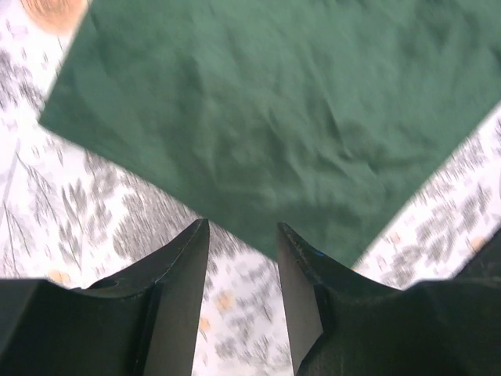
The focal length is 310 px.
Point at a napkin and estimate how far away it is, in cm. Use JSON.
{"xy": [274, 117], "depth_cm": 19.7}
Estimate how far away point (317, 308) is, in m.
0.068
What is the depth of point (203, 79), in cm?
18.9
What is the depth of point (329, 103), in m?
0.195
